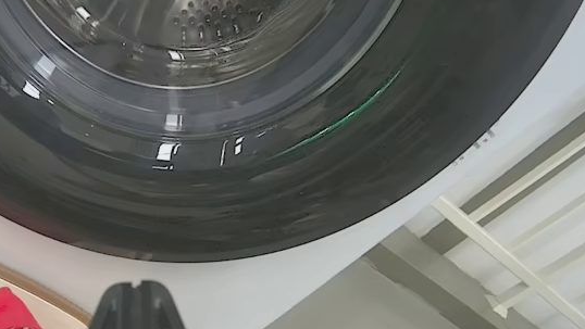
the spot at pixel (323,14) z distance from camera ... 383 mm
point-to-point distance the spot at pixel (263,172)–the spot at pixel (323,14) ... 115 mm
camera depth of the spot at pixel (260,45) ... 394 mm
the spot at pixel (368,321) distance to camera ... 1215 mm
